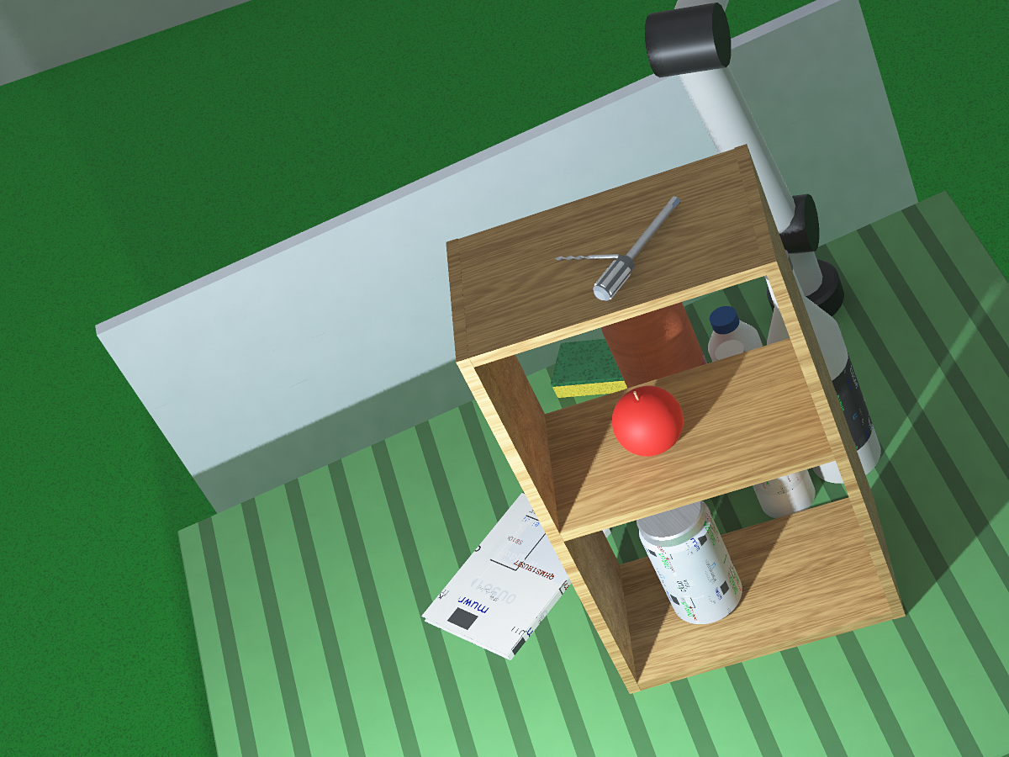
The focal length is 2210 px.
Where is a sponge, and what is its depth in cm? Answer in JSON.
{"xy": [586, 369], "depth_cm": 255.9}
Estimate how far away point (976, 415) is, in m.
2.343
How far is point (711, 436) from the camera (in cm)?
209.4
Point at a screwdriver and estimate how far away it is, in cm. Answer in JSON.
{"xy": [626, 261], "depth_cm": 190.4}
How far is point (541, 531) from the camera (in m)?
2.432
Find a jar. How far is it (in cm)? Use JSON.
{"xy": [691, 563], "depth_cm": 218.8}
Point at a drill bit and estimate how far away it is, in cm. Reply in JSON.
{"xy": [589, 256], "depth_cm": 194.5}
